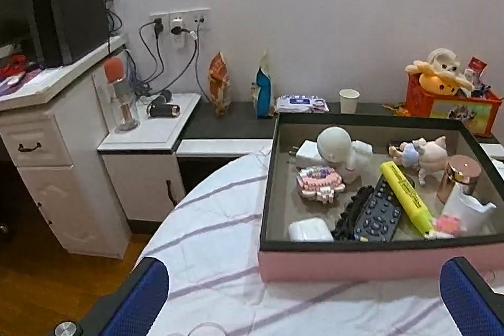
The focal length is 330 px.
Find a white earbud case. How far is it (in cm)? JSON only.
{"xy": [310, 230], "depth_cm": 33.0}
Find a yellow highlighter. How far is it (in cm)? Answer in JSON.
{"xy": [408, 196], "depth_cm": 35.7}
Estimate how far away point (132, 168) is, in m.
1.038
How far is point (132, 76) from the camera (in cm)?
119.9
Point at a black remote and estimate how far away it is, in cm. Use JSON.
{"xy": [376, 217], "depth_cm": 35.2}
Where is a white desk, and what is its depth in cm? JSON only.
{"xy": [38, 129], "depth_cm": 74.8}
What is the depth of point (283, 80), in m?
1.276
